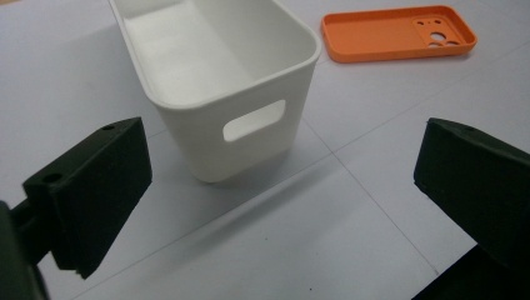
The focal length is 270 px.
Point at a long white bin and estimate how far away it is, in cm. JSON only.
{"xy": [225, 53], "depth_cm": 28.5}
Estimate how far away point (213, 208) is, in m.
0.197
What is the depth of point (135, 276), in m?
0.171
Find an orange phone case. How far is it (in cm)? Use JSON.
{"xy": [425, 31], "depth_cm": 30.5}
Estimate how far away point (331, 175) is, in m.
0.211
